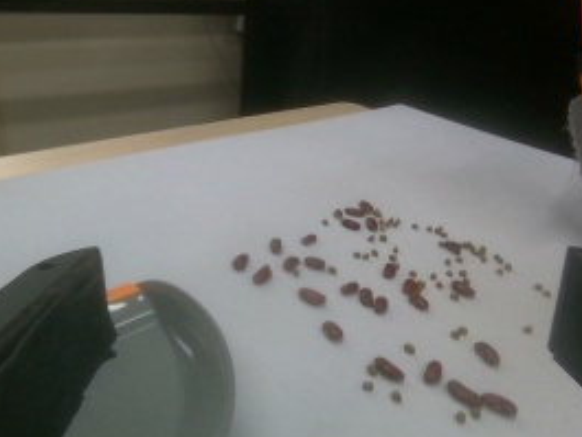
range delta the spot at pixel (455, 189) minus the spot at pixel (271, 334) (centimeters):
21.1
range delta the spot at pixel (71, 25) minus the spot at pixel (576, 361) (centimeters):
130.5
range delta the spot at pixel (168, 141) minus the spot at pixel (88, 275) (centimeters):
47.1
the spot at pixel (168, 141) to the spot at pixel (576, 361) dist (centimeters):
51.9
dist the spot at pixel (337, 49) to the spot at pixel (88, 275) (centimeters):
143.7
Distance (the spot at pixel (71, 25), the spot at pixel (271, 334)) (centimeters):
144.1
the spot at pixel (337, 49) depth estimate (centimeters):
141.7
